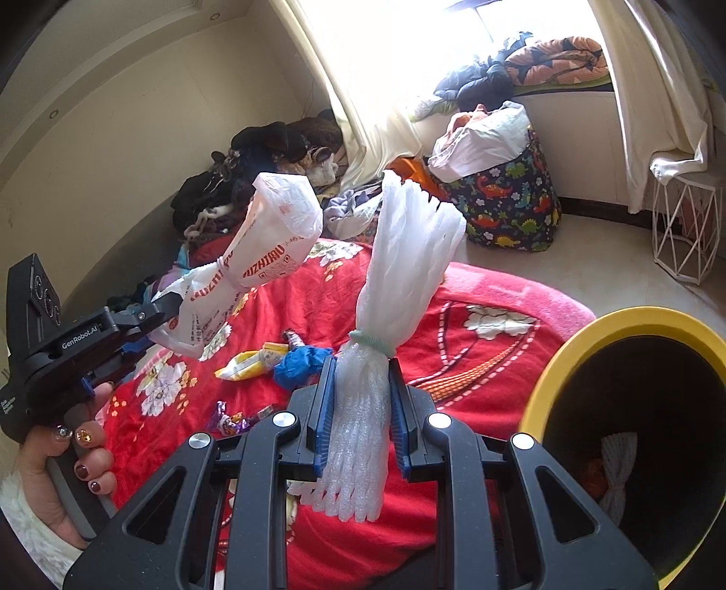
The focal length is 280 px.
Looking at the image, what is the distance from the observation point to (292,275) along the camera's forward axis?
2.008 ft

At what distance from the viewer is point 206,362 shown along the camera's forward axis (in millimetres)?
505

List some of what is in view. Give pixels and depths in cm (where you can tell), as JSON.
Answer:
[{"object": "purple candy wrapper", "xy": [227, 422], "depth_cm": 27.4}, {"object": "yellow-rimmed bin", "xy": [635, 445]}, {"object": "white wire stand", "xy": [685, 227]}, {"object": "blue scrap", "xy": [300, 363], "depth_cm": 29.5}]

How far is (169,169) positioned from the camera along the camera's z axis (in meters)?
1.730

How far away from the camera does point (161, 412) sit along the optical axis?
427 millimetres

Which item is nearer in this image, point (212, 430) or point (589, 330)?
point (589, 330)

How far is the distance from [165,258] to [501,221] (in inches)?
88.04

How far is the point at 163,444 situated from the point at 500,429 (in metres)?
0.488

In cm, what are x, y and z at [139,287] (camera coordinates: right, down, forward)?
(-159.5, -7.7, 152.1)

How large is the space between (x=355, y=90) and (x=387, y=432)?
1840mm

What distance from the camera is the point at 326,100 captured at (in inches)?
68.64

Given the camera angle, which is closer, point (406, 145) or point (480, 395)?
point (480, 395)

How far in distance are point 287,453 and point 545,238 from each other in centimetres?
129.4

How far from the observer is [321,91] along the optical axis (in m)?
1.694

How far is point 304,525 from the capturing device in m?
0.178

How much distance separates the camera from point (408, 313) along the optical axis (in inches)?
4.16

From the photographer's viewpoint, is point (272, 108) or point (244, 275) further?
point (272, 108)

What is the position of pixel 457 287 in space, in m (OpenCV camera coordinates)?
(0.128, -0.015, 0.359)
